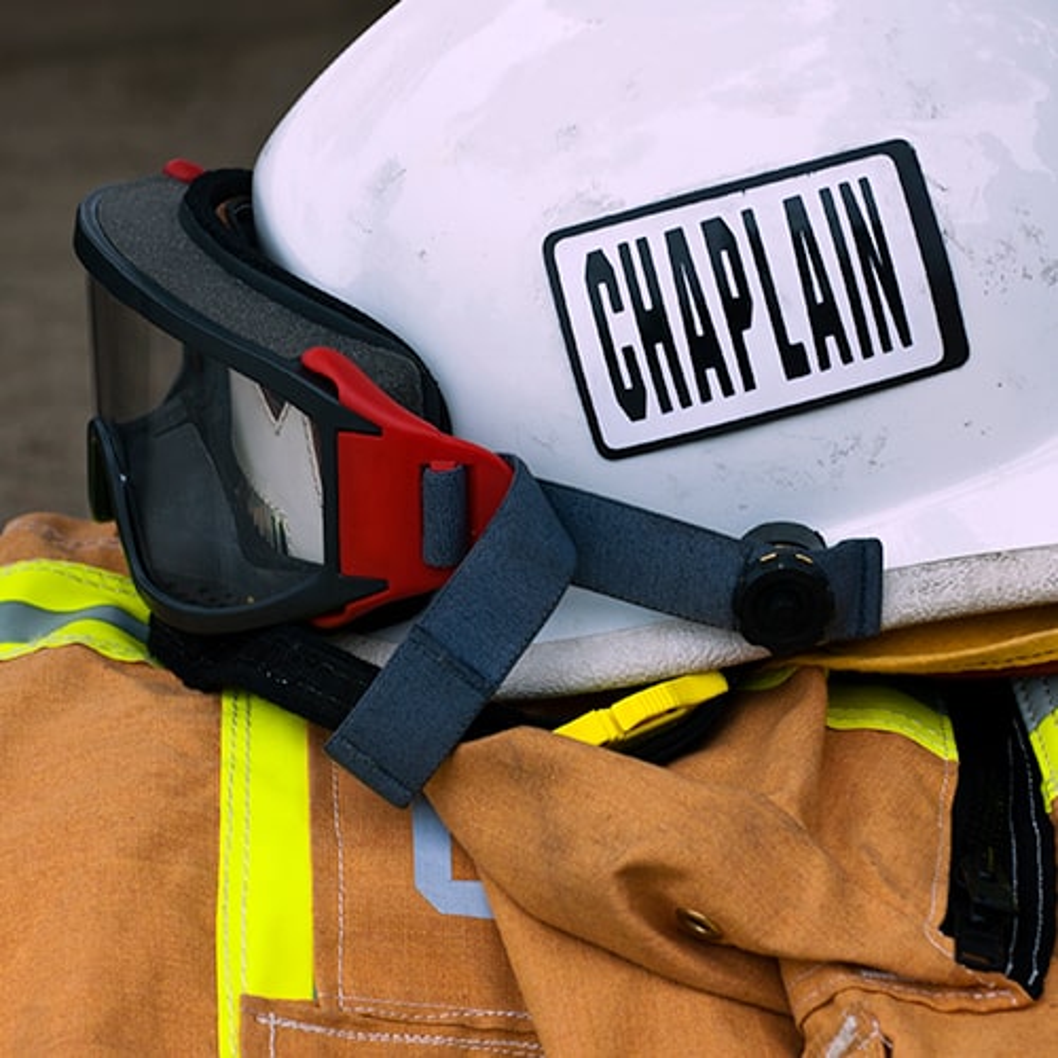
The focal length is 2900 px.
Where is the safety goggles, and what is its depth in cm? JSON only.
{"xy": [261, 424], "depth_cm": 75.9}
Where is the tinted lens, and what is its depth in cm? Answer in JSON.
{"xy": [206, 470], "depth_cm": 79.1}
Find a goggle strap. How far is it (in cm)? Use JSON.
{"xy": [500, 625], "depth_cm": 70.8}
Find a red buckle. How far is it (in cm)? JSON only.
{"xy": [396, 487], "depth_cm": 72.2}
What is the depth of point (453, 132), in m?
0.742
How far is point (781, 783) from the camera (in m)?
0.697
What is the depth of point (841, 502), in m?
0.741
